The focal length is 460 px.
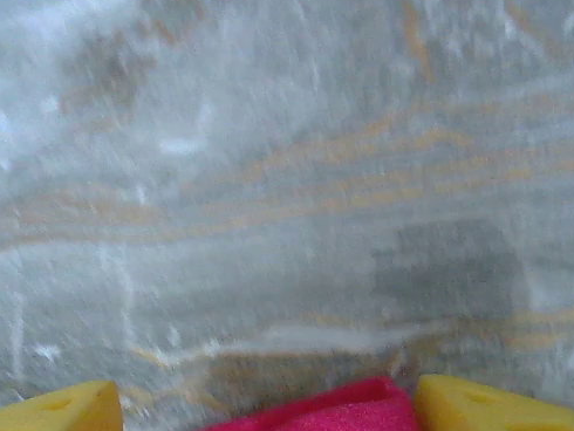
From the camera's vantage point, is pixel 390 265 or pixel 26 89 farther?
pixel 26 89

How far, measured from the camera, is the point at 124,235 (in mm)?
122

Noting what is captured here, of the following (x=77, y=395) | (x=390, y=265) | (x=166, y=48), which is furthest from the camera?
(x=166, y=48)

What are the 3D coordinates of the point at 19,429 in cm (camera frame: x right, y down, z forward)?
(-4.2, 3.4, 6.8)

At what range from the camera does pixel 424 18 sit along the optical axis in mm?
106

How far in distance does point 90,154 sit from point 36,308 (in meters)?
0.048

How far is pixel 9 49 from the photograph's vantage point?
0.143 metres

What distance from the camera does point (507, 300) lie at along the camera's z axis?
9.5cm

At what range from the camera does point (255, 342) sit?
0.357ft

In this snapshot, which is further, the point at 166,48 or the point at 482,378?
the point at 166,48

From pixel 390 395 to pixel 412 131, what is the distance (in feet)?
0.190

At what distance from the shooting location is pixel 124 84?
0.421ft

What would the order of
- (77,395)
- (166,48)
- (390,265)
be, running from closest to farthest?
(77,395) → (390,265) → (166,48)

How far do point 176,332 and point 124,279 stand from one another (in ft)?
0.069

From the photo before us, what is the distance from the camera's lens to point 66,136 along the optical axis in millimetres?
132

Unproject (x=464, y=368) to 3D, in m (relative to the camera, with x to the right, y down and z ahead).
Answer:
(0.037, 0.032, 0.095)

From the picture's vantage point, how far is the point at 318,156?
0.110 metres

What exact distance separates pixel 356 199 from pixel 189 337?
0.054 m

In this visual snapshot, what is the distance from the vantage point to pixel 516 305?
0.094 meters

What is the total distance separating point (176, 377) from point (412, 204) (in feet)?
0.235

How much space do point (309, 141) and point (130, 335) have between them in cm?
6.9

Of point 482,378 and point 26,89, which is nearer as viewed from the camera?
point 482,378

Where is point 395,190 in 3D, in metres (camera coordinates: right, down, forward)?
(0.024, -0.006, 0.104)
